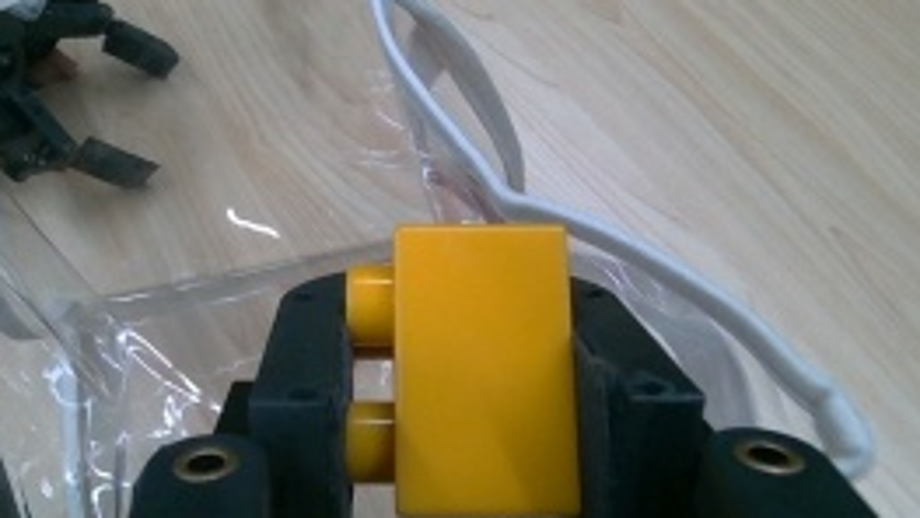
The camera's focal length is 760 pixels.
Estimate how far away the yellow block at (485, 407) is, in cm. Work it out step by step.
Physical size ≈ 3.4 cm
Opposite edges: (481, 225), (488, 515)
Size in pixels = √((488 − 481)² + (515 − 225)²) = 290 px
Distance = focal length × physical size / size in pixels = 760 × 3.4 / 290 = 8.9 cm
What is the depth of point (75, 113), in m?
0.454
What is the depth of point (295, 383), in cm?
7.9
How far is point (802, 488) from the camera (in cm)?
6.6
